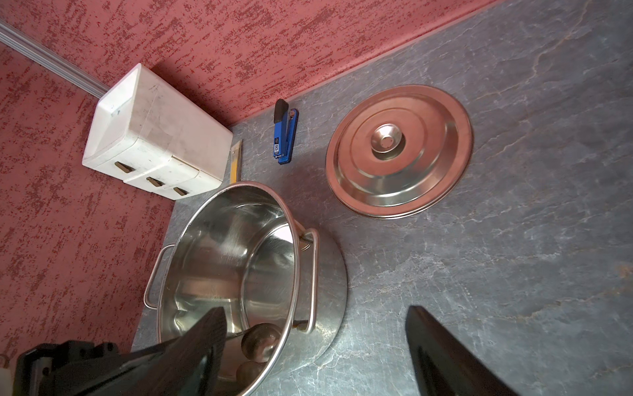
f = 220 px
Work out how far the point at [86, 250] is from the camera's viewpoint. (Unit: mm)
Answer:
610 millimeters.
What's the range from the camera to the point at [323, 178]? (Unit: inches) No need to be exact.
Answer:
19 inches.
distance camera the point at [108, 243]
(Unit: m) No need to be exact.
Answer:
0.65 meters.
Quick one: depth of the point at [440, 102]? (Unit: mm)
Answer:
399 millimeters.
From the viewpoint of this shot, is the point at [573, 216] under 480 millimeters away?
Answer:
Yep.
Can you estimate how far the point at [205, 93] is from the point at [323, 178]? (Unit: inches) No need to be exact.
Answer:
19 inches.
